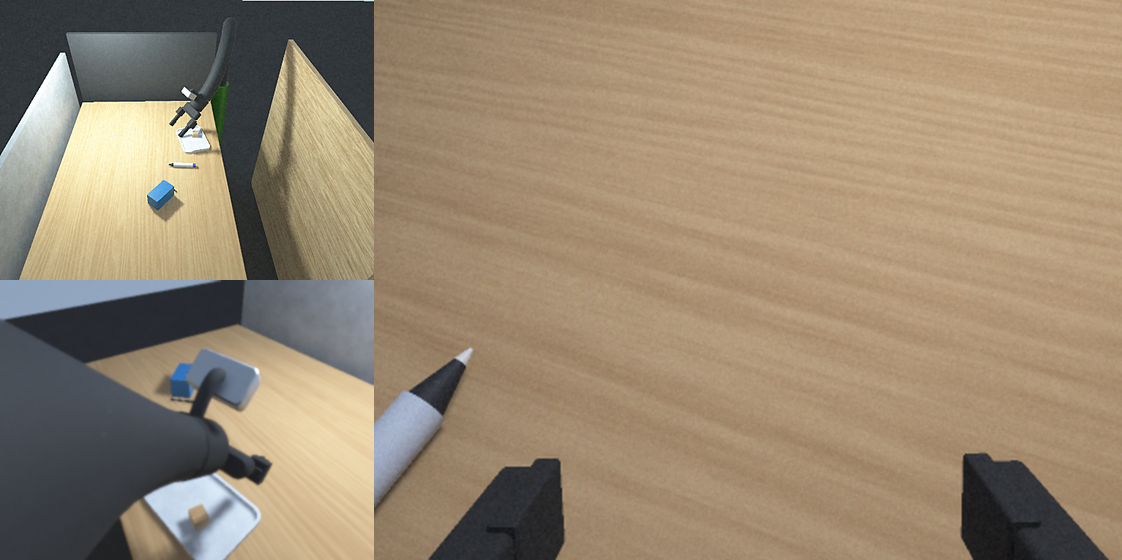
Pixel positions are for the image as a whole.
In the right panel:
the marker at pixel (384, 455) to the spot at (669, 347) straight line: 9.7 centimeters
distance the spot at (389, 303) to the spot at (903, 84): 24.1 centimeters
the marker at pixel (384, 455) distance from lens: 23.3 centimeters
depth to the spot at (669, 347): 26.5 centimeters
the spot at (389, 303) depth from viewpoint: 29.2 centimeters
